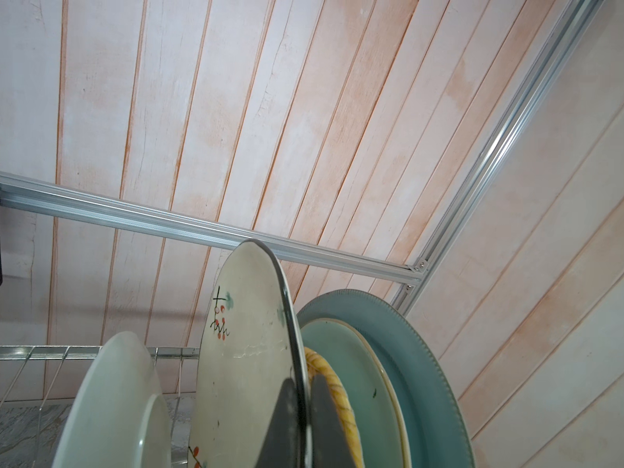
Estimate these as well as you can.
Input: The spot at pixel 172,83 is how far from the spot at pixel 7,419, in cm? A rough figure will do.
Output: 57 centimetres
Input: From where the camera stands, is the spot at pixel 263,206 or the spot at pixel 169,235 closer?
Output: the spot at pixel 169,235
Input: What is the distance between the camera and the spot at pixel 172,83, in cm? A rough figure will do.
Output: 36 centimetres
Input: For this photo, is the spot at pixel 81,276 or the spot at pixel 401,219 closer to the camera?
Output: the spot at pixel 81,276
